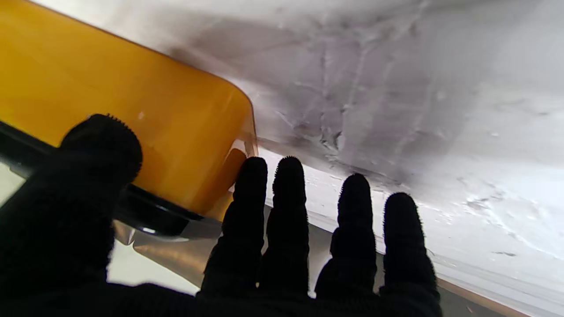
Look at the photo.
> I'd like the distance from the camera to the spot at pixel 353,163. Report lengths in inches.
Roughly 5.4 inches
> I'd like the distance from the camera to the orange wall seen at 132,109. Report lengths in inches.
Roughly 3.9 inches
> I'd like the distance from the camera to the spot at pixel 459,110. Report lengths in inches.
Roughly 2.9 inches
